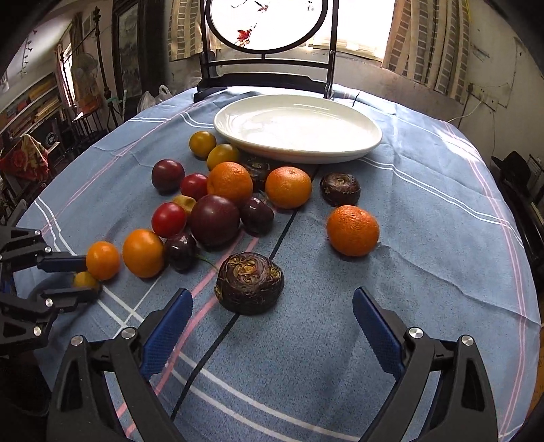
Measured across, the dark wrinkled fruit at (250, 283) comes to 42 mm.
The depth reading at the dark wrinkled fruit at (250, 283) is 124 mm.
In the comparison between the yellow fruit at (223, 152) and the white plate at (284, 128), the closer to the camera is the yellow fruit.
